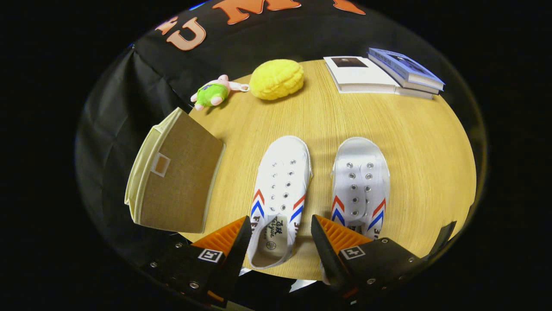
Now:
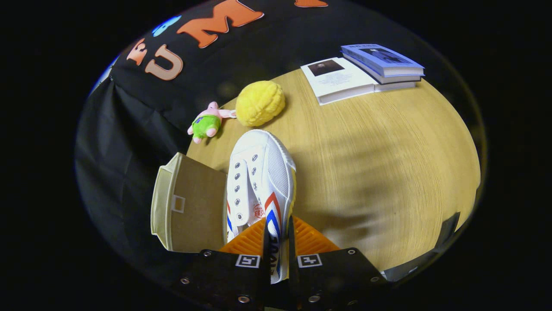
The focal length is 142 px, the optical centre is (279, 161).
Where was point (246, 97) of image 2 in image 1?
[266, 68]
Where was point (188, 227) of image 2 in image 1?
[165, 196]
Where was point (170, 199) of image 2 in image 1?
[152, 158]
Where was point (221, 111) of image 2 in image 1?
[232, 83]
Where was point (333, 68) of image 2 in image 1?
[356, 64]
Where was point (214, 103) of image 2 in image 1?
[225, 76]
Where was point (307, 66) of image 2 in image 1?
[330, 58]
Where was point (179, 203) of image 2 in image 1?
[162, 164]
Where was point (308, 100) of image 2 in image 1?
[326, 86]
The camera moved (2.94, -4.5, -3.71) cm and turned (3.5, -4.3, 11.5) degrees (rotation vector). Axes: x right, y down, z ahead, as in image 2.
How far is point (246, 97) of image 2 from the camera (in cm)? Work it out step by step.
In image 1: (266, 68)
Lens distortion: too large to triangulate
Depth: about 36.4 cm
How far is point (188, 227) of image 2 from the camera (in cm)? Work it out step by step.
In image 1: (165, 196)
Lens distortion: too large to triangulate
Depth: about 23.2 cm
